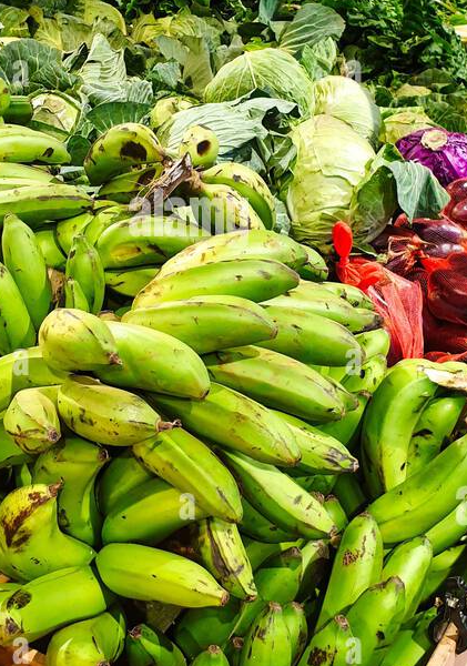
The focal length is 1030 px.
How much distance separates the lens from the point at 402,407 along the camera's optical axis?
1.49 metres

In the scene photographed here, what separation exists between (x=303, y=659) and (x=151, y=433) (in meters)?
0.35

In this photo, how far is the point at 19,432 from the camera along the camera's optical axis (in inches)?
45.5

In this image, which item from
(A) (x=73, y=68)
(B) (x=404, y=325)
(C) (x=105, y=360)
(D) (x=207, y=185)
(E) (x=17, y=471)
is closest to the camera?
(C) (x=105, y=360)

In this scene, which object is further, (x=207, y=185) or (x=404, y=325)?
(x=404, y=325)

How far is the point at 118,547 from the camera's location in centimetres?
124

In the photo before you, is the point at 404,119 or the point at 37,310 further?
the point at 404,119

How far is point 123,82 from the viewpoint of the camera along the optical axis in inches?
91.4

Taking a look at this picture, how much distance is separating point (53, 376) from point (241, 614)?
1.22 feet

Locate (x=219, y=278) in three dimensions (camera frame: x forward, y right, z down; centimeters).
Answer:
(128, -2, -7)

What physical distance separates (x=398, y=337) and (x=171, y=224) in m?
0.64

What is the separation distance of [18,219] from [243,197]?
45 centimetres

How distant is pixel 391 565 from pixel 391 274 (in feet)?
2.66

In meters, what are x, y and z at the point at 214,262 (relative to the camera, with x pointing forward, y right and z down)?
(1.32, -0.02, -0.09)

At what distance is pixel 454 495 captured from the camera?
1.42 metres

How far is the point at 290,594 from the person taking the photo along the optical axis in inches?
52.6

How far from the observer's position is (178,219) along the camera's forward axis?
150cm

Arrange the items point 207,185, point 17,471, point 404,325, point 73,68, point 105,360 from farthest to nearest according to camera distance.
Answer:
1. point 73,68
2. point 404,325
3. point 207,185
4. point 17,471
5. point 105,360

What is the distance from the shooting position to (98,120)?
202 cm

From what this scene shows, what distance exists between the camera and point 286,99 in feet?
8.26

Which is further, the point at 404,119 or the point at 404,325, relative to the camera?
the point at 404,119

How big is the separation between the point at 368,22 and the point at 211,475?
2352 mm

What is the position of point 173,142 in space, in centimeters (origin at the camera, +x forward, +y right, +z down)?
(195, -11, -36)
